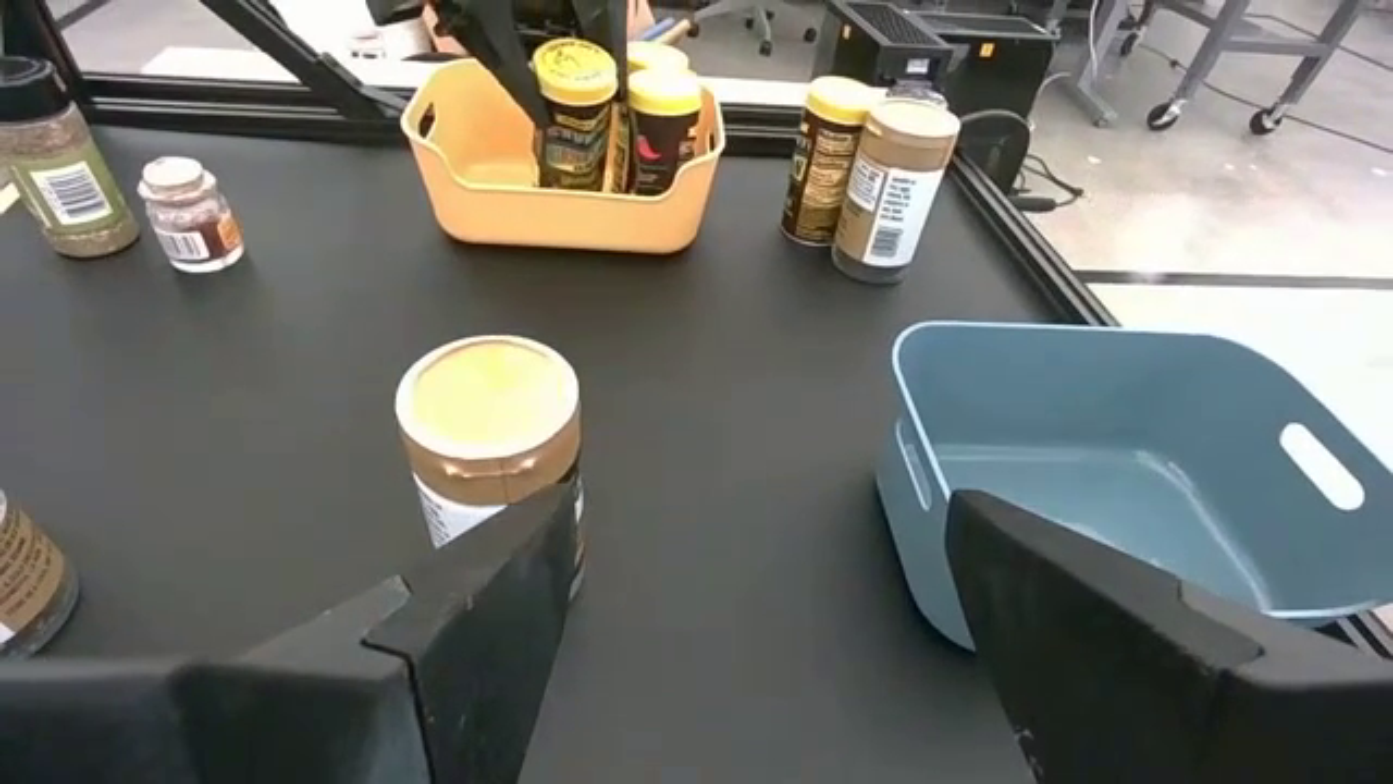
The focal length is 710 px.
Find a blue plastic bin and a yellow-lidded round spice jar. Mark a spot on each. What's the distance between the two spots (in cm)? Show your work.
Blue plastic bin: at (1124, 427), depth ≈ 38.9 cm
Yellow-lidded round spice jar: at (490, 390), depth ≈ 23.2 cm
Offset across the image ≈ 30.5 cm
Depth offset = 38.9 - 23.2 = 15.7 cm
Distance = sqrt(offset across the image^2 + depth offset^2) = sqrt(30.5^2 + 15.7^2) = 34.3 cm
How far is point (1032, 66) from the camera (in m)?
2.27
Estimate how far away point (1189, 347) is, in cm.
35.8
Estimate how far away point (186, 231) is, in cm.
41.3
